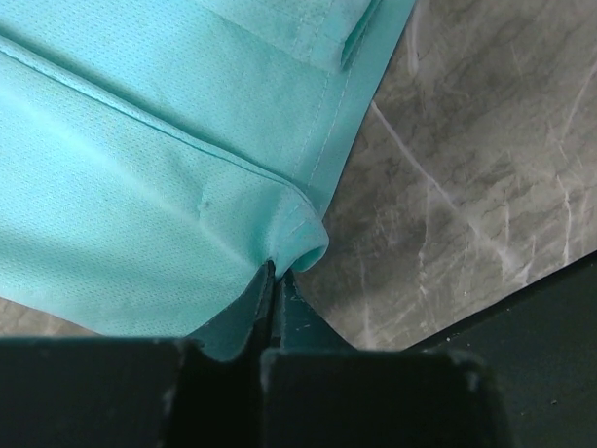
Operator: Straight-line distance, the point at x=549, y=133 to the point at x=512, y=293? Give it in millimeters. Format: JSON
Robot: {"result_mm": 67}
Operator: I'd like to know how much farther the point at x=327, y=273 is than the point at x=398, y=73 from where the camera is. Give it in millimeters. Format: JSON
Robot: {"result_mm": 27}
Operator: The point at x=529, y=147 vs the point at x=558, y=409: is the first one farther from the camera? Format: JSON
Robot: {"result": false}
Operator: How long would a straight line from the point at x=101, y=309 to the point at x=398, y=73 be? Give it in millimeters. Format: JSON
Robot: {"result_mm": 142}
